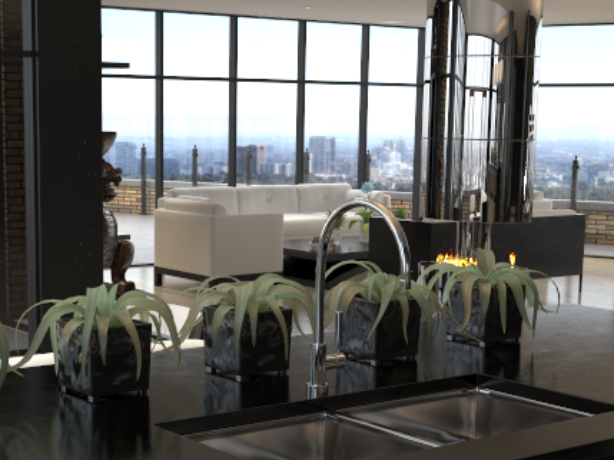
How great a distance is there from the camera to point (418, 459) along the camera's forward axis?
7.08 ft

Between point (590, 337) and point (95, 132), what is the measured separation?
19.1 feet

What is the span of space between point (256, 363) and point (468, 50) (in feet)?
22.2

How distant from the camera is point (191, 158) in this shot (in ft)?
46.4

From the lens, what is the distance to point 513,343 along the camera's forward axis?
3.32m

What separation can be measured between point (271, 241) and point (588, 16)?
4.82 metres

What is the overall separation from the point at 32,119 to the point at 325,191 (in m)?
6.79

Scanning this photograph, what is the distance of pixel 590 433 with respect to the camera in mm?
2369

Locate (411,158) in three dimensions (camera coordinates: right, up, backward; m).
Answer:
(1.32, 0.89, -16.28)

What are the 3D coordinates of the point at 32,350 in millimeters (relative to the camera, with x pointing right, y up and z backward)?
(-563, -246, -2554)

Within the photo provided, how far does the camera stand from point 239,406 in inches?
99.4

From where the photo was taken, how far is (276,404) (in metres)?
2.55

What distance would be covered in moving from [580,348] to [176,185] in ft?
36.2

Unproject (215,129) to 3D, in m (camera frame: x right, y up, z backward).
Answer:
(-1.04, 1.12, -14.33)

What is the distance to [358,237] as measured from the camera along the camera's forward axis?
1379 cm

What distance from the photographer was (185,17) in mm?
13961

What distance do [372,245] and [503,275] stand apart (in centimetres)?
824

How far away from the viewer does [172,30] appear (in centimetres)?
1387
